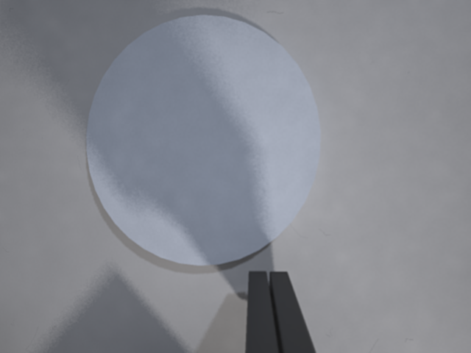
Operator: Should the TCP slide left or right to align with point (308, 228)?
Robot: Right.
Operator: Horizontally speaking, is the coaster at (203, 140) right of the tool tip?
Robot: No.
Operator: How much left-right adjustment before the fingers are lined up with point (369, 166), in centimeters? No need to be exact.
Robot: Right: 4 centimeters.
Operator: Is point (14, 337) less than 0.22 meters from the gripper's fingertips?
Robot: Yes.
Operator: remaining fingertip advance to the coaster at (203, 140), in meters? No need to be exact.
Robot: 0.02 meters.
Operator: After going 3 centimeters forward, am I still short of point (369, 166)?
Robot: No.
